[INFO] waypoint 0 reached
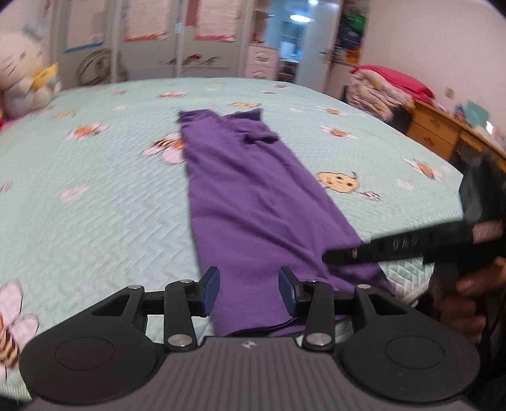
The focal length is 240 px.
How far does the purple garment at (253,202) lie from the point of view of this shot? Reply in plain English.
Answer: Maybe 33.1 cm.
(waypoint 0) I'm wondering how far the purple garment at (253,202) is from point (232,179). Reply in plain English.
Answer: I get 6.6 cm.
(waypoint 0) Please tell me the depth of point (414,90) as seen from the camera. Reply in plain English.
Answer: Point (414,90) sits about 130.0 cm away.
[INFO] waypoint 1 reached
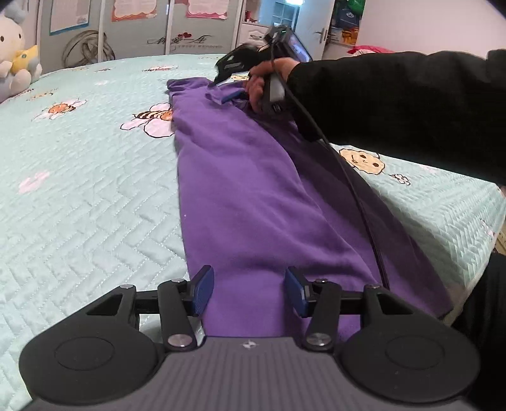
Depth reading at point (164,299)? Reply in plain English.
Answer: Roughly 8.4 cm from the viewpoint.
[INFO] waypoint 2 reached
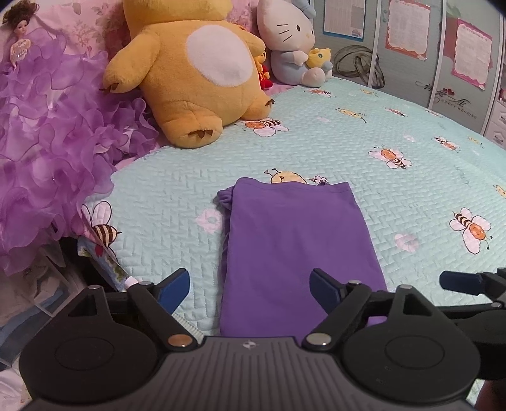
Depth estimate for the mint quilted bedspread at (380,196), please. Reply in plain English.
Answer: About 44.5 cm from the camera.
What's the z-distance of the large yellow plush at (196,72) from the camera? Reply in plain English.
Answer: 48.4 cm, roughly.
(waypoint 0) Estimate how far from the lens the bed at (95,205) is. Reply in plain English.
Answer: The depth is 28.8 cm.
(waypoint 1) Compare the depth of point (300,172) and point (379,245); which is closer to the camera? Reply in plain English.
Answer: Point (379,245) is in front.
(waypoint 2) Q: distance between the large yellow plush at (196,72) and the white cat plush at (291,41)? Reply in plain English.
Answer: About 77.5 cm apart.
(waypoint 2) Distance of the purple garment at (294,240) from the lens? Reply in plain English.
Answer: It's roughly 31.1 cm from the lens.
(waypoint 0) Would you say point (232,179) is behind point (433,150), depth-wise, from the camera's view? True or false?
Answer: False
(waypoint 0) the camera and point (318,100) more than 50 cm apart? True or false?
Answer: True
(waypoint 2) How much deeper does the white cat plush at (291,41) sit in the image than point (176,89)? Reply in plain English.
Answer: Estimated 45.0 cm.
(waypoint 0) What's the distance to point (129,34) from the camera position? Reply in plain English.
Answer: Looks like 152.5 cm.
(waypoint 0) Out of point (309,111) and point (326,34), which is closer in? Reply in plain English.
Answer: Point (309,111) is nearer.
